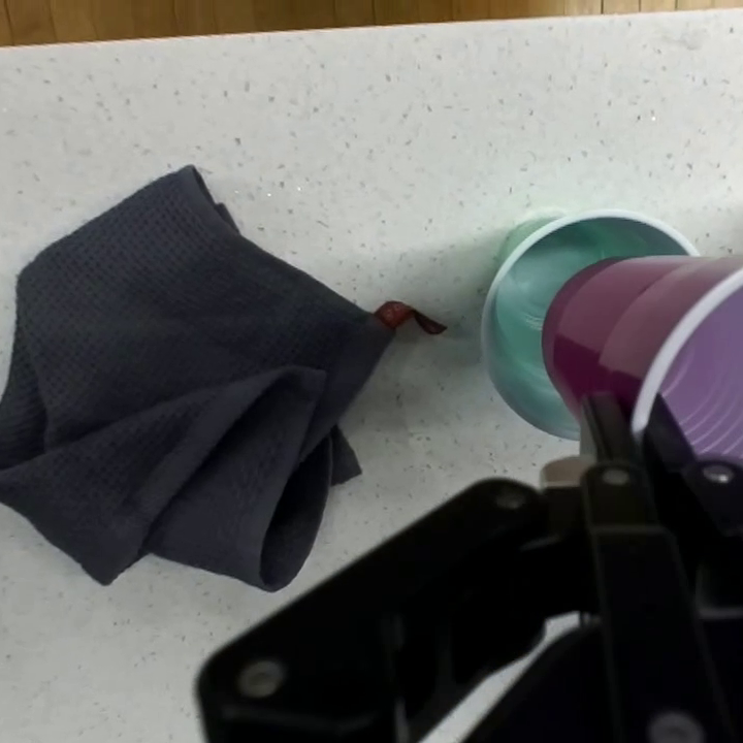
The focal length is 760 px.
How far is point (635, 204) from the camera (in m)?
0.393
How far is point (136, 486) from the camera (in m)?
0.366
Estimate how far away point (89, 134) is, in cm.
35.9
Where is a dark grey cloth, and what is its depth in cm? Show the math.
Pixel: (162, 447)
Edges: (19, 276), (322, 510)
Apparent span = √((322 - 19)² + (510 - 276)²) = 383 px
Real span ≈ 18.0 cm
Depth = focal length × real span / apparent span = 760 × 18.0 / 383 = 35.7 cm
